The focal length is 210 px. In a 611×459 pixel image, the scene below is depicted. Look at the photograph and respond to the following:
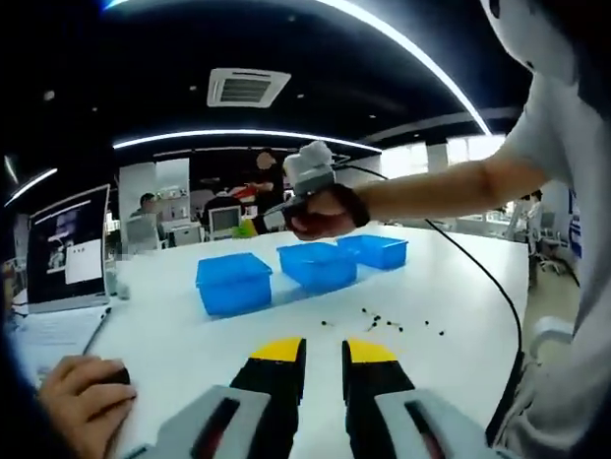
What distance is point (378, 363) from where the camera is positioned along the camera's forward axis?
7.5cm

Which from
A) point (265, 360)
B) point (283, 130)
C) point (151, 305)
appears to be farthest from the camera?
point (283, 130)

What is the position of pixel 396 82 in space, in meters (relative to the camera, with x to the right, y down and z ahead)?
(1.221, -2.129, 2.188)

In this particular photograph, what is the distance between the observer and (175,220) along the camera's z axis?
10.693 feet

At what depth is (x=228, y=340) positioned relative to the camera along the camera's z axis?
0.212 metres

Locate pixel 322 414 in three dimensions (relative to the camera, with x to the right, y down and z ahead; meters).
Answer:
(0.010, 0.137, 0.109)

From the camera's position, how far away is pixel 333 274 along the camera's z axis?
0.363 m

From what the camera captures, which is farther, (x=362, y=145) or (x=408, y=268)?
(x=362, y=145)

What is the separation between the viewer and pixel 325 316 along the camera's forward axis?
0.264 metres

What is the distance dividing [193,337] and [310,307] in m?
0.175

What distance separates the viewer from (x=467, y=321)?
0.190 meters

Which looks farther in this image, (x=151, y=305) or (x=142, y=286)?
(x=142, y=286)

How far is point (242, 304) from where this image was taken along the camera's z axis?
28.9cm

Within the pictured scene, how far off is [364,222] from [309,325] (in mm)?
165

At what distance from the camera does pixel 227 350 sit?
0.193 meters

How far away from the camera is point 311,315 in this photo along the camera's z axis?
26.9 cm

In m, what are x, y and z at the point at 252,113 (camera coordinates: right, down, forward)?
(-0.912, -1.954, 3.026)

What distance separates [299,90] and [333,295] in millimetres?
3023

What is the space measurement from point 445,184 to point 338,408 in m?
0.292

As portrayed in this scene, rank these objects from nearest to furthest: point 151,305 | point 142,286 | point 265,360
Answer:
point 265,360 → point 151,305 → point 142,286

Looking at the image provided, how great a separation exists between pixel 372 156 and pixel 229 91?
4251mm

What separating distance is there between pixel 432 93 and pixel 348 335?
3.611 meters

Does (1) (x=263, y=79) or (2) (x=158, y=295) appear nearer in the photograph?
(2) (x=158, y=295)
